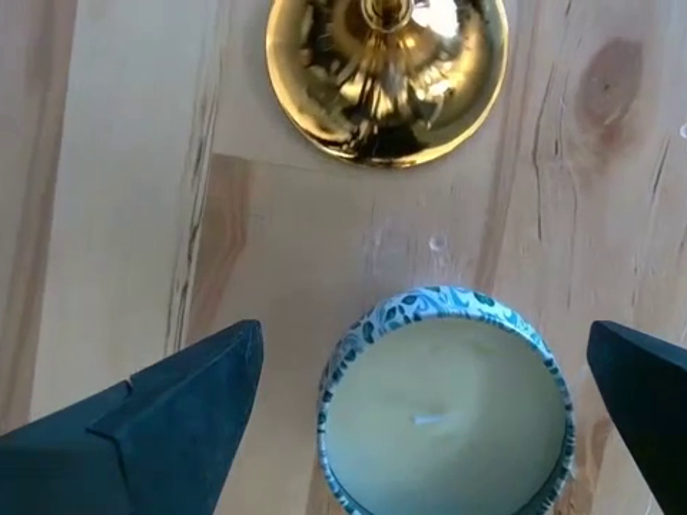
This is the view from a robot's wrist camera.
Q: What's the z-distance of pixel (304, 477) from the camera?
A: Somewhere near 15 cm.
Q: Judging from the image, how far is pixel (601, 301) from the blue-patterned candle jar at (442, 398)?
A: ~6 cm
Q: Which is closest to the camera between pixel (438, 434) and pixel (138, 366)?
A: Pixel (438, 434), I think.
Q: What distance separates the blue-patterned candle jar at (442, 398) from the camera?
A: The blue-patterned candle jar at (442, 398) sits about 11 cm away.
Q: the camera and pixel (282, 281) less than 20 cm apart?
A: Yes
